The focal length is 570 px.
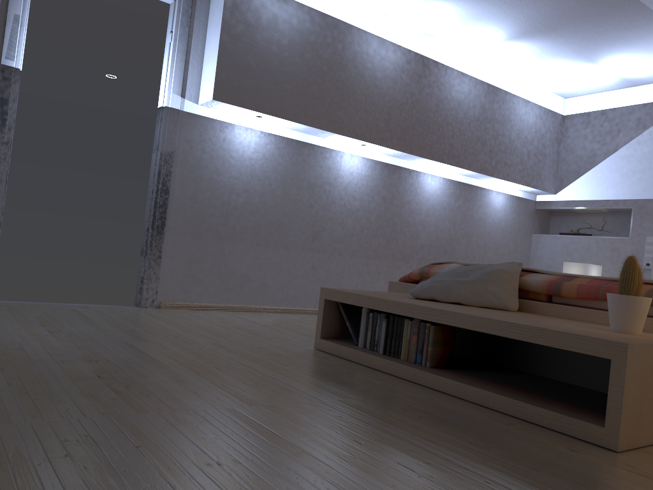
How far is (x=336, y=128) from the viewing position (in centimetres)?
419

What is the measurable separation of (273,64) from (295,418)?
113 inches

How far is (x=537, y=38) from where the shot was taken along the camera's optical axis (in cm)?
452

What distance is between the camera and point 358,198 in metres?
4.63

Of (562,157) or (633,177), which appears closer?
(633,177)

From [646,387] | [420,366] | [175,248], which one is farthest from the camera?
[175,248]

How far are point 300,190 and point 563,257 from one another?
3.02 meters

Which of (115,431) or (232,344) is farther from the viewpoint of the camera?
(232,344)

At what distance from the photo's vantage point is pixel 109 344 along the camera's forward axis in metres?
2.32

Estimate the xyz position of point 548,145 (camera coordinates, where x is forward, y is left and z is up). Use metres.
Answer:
(5.76, -2.26, 1.01)

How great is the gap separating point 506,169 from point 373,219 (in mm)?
1562

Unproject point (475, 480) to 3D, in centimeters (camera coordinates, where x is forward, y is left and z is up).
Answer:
(124, -33, -52)

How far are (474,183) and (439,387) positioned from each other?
3.67 m

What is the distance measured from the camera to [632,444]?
1624 mm

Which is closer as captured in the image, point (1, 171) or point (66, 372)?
point (66, 372)

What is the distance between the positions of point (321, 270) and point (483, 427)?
2830 mm

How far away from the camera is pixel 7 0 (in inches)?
123

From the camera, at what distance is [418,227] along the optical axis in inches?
199

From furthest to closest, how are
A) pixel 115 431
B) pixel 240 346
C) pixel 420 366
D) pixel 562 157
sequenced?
1. pixel 562 157
2. pixel 240 346
3. pixel 420 366
4. pixel 115 431

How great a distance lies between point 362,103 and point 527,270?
6.68ft

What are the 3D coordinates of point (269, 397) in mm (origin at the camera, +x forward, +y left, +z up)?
(1752, 177, -473)

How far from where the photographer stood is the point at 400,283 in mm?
3264

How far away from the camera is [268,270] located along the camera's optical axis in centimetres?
416
